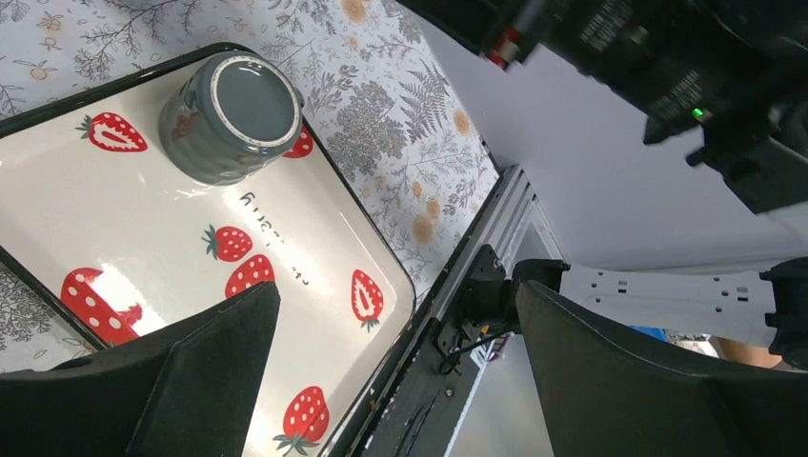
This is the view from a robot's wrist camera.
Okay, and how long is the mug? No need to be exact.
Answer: ~12 centimetres
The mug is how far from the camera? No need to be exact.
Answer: ~29 centimetres
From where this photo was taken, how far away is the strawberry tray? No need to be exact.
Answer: ~31 centimetres
